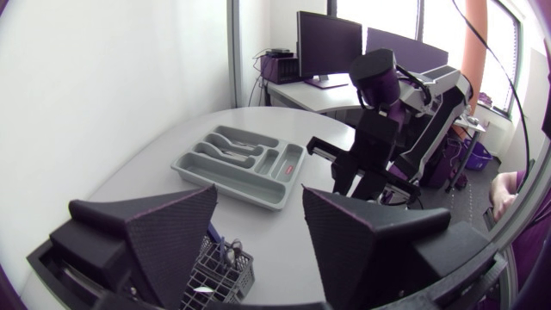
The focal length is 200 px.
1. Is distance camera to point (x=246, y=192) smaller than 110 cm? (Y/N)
Y
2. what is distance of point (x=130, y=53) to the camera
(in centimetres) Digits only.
56.5
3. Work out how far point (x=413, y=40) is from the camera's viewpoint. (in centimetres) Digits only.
125.2
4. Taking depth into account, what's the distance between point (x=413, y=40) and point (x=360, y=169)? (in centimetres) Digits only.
187.7
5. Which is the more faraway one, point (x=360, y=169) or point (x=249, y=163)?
point (x=249, y=163)
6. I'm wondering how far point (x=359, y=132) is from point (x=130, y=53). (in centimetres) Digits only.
80.1
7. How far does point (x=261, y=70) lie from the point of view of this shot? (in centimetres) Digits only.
149.4
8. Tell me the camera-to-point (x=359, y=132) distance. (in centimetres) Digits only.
18.9
